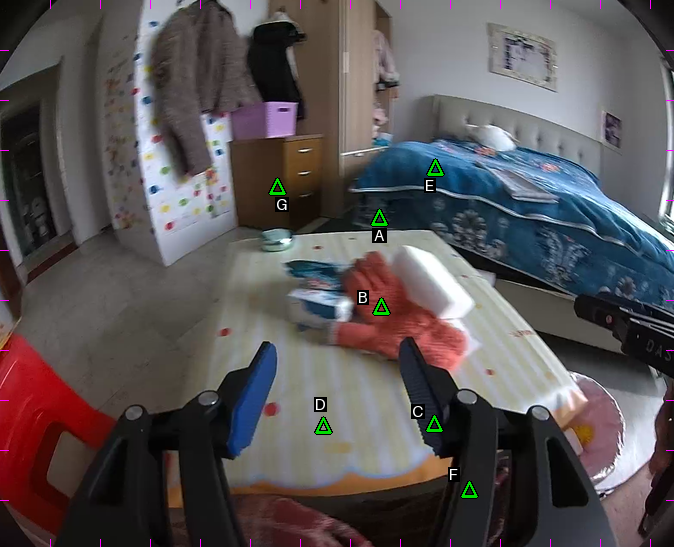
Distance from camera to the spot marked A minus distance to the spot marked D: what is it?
53.8 centimetres.

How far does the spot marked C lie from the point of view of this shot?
6.8 centimetres.

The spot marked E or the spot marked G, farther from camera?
The spot marked G.

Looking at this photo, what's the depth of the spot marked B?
29.3 centimetres.

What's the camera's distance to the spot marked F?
3.9 centimetres.

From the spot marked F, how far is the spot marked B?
25.5 centimetres.

